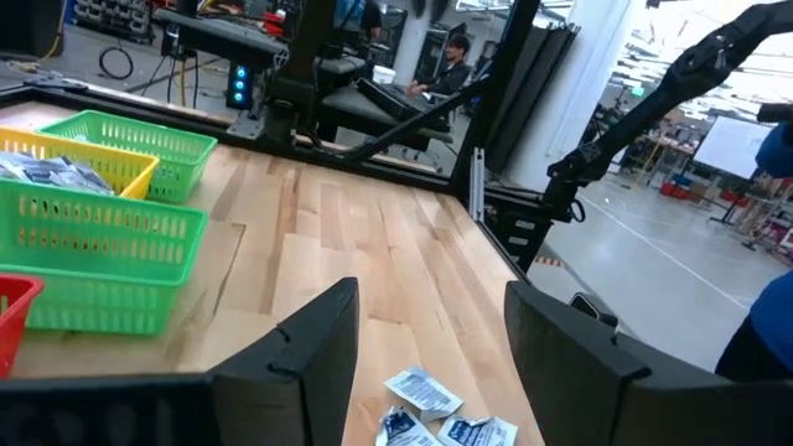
how far is the white packet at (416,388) from the camera along each axis (x right, y forward, z up)? give three numbers in centimeters.

[1.3, 31.5, -12.7]

